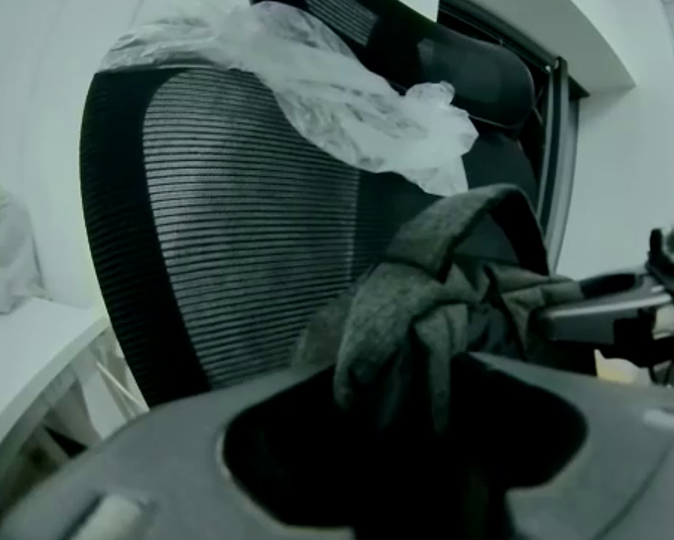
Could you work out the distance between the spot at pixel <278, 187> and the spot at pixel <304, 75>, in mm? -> Around 77 millimeters, point to point.
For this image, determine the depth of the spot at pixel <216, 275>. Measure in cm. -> I'd estimate 14.5 centimeters.
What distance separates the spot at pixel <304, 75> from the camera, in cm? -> 12.0 centimeters, roughly.
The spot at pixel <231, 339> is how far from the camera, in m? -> Roughly 0.152 meters from the viewpoint.
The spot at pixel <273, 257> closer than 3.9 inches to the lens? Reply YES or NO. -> NO
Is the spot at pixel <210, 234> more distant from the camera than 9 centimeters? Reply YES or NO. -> YES
